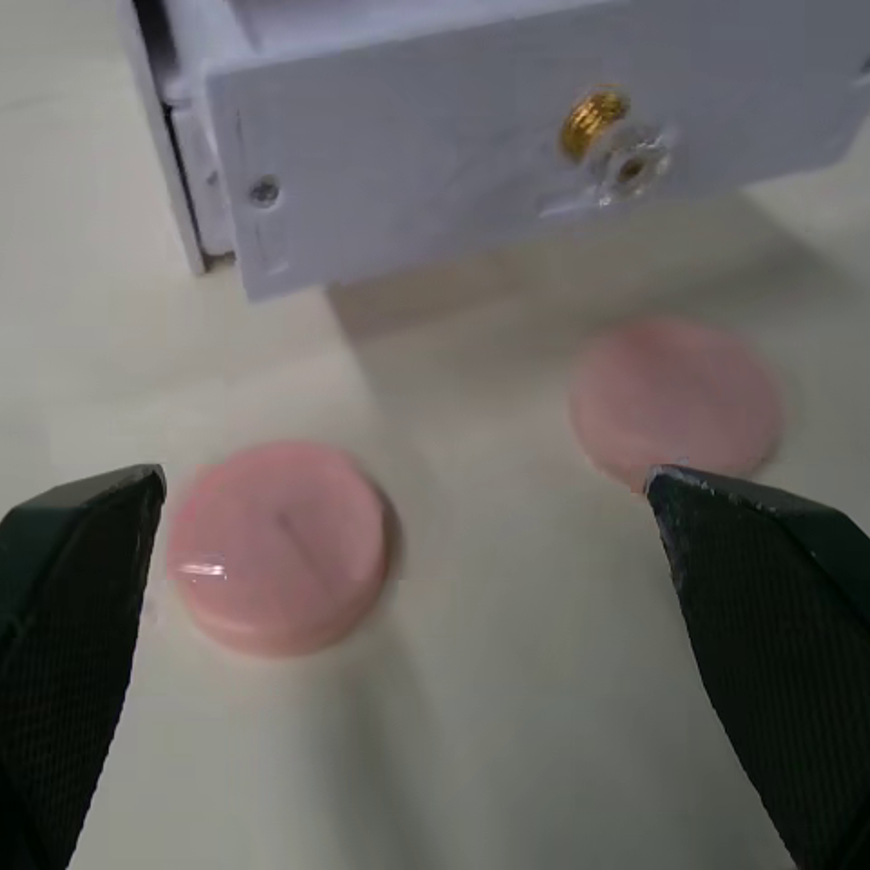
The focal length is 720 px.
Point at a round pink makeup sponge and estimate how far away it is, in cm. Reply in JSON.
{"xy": [278, 530], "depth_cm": 17.9}
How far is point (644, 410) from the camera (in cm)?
19.8
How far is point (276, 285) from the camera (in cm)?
15.3
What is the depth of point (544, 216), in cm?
15.7
